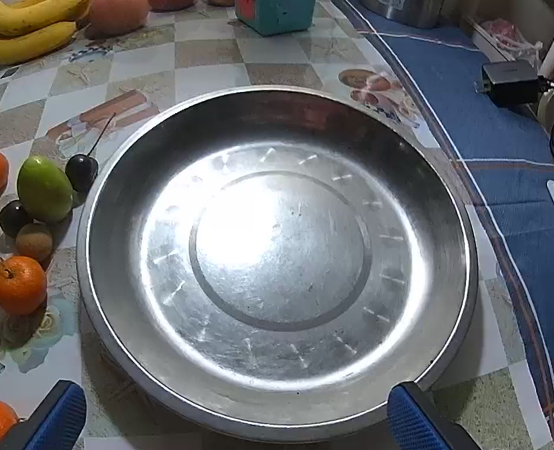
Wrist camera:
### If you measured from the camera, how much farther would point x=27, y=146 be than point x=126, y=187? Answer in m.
0.044

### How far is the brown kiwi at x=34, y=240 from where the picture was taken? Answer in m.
0.191

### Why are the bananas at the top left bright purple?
The bananas at the top left are yellow, not purple.

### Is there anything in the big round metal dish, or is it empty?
It's empty

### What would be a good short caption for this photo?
Metal dish and fruit on a table

